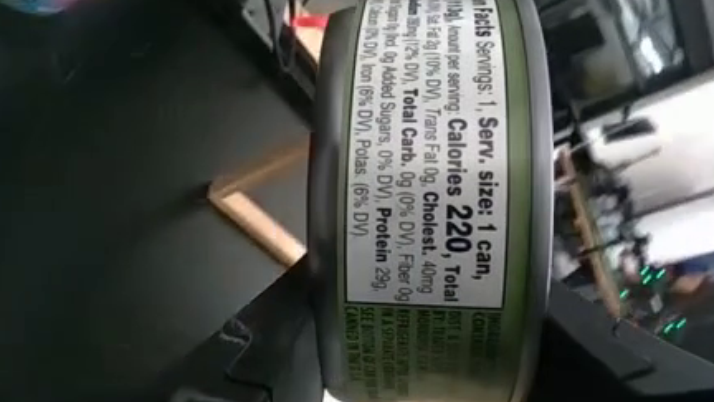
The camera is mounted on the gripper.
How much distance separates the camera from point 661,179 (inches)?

158.4 in.

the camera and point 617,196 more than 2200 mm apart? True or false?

True.

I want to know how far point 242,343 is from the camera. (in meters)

0.070 m.

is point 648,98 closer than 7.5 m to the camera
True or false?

True.

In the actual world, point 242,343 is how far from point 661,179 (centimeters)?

459.4 cm.

